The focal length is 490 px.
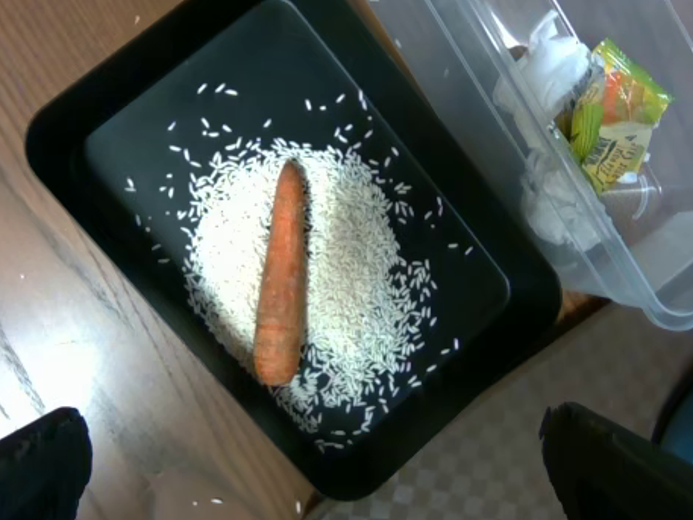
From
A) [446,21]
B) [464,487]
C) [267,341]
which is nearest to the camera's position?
[446,21]

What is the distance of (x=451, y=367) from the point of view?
326 millimetres

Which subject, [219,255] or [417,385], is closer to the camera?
[219,255]

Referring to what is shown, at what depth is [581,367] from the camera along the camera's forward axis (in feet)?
1.153

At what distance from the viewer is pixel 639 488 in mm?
68

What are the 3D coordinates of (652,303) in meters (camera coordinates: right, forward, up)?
(0.150, 0.252, -0.022)

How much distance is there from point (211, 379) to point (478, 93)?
0.225 meters

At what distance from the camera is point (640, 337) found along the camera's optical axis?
362 millimetres

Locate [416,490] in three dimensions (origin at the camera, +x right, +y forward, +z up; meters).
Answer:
(0.045, 0.325, -0.150)

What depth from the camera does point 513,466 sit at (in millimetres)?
340

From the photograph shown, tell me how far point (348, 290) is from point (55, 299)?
0.173 meters

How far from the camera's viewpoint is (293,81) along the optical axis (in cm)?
30.1

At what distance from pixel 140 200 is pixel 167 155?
0.031m

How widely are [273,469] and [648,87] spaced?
12.76 inches

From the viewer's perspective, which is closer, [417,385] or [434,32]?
[434,32]

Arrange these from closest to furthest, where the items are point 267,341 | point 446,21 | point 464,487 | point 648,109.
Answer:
point 446,21
point 267,341
point 648,109
point 464,487

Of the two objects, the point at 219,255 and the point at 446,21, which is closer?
the point at 446,21

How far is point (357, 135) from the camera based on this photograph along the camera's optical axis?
0.310 meters

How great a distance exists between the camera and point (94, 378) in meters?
0.282

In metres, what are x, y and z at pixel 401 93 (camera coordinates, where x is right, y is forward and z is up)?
(0.032, 0.292, 0.098)

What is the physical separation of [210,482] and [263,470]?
0.109ft

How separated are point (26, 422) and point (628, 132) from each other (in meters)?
0.379

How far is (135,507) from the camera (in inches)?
11.35
